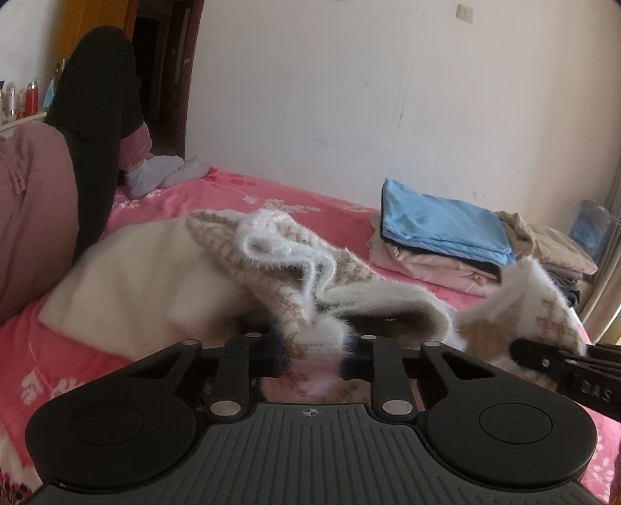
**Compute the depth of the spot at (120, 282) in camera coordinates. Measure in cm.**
Approx. 29.3 centimetres

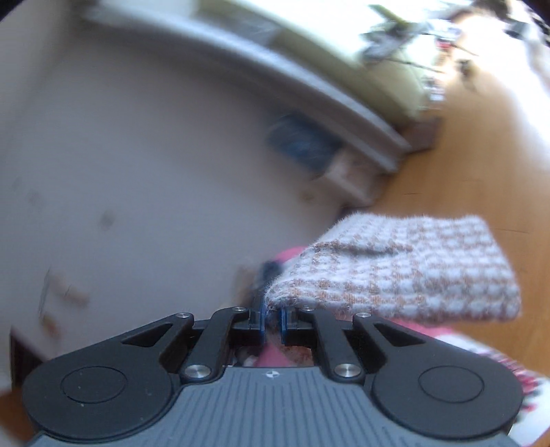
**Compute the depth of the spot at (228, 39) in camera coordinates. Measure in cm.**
Approx. 105.6 centimetres

